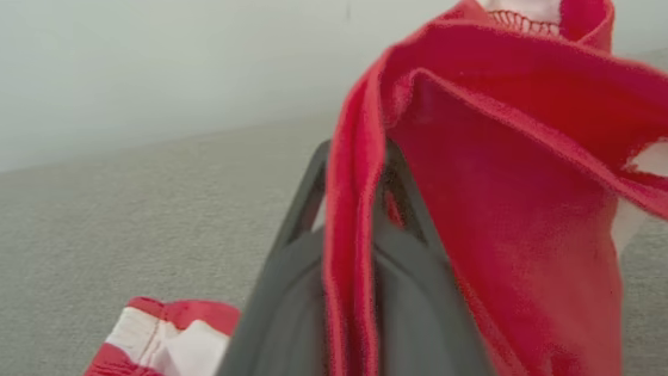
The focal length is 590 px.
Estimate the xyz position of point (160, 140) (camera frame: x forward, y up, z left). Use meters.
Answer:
(0.708, 0.058, 0.205)

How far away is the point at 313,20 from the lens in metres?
0.558

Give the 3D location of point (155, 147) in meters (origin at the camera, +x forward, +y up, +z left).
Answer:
(0.472, 0.033, 0.140)

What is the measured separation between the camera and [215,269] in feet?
1.045

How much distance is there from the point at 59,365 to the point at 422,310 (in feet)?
0.946

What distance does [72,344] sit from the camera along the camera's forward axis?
31.7 centimetres

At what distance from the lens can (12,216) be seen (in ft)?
1.517

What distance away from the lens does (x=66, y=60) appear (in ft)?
2.173

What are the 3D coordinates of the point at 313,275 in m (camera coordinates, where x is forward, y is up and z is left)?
(0.079, -0.011, 0.003)

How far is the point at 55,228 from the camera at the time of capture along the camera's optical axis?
420mm

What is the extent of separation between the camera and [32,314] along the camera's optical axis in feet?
1.146

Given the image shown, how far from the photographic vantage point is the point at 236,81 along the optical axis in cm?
62.9

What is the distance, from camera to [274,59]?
598 millimetres
